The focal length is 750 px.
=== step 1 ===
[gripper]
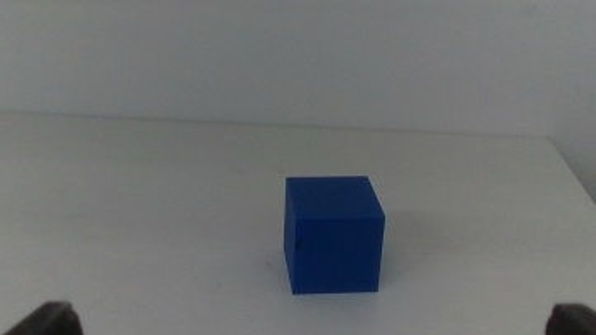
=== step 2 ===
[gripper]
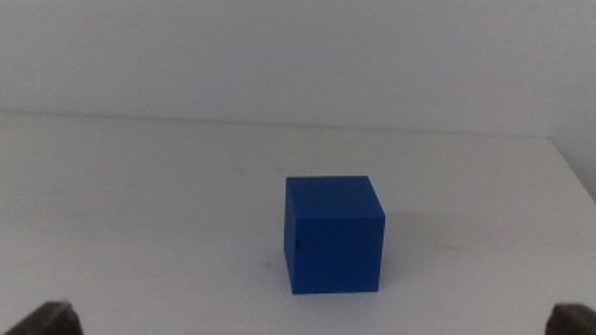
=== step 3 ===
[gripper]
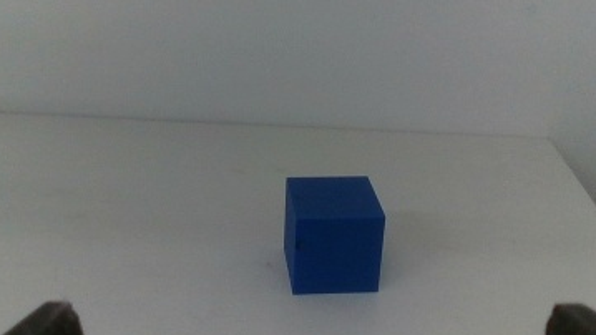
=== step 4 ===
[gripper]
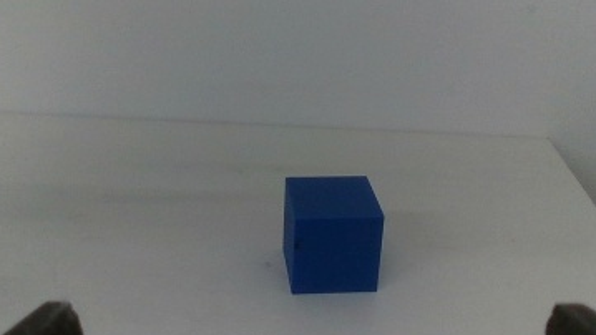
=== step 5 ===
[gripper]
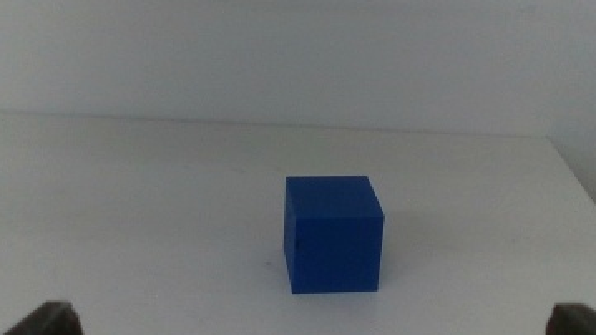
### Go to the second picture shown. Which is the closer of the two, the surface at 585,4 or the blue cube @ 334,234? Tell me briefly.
The blue cube @ 334,234 is in front.

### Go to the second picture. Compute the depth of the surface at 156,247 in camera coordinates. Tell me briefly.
About 47.0cm.

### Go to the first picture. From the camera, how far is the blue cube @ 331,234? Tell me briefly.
Depth: 41.6cm.

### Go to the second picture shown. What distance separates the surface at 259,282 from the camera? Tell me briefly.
Its depth is about 44.1cm.

